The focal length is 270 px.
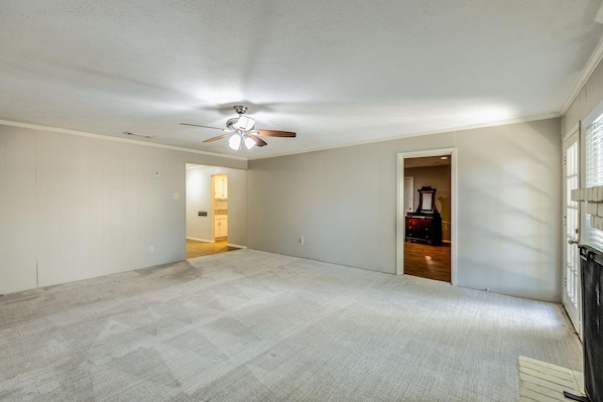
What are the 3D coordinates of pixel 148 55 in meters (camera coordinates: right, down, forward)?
(-1.11, -1.05, 1.99)

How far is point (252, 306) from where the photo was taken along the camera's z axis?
330 centimetres

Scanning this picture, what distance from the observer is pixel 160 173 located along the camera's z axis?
539 centimetres

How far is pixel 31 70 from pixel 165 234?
3737mm

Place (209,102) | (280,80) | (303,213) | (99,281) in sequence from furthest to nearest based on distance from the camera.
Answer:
(303,213) > (99,281) > (209,102) > (280,80)

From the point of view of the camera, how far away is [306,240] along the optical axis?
19.3 feet

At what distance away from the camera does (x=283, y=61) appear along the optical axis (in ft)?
6.80

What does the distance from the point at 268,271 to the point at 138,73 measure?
355cm

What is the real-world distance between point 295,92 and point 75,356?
9.79 feet

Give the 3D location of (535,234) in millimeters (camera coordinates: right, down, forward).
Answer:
(2986, 423, 3451)

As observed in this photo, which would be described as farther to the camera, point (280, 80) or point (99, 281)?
point (99, 281)

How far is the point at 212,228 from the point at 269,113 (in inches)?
219

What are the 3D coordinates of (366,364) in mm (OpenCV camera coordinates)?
(517, 1297, 2171)

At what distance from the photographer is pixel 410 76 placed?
234 cm

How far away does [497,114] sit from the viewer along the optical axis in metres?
3.39

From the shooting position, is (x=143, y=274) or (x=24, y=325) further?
(x=143, y=274)

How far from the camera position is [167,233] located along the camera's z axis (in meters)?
5.53

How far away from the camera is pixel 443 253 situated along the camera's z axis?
6277 mm

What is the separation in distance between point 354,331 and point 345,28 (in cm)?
257

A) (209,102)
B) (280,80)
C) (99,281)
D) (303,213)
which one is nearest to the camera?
(280,80)

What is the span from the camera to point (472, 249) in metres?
3.91

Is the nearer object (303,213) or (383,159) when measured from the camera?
(383,159)

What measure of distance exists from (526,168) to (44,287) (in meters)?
6.87
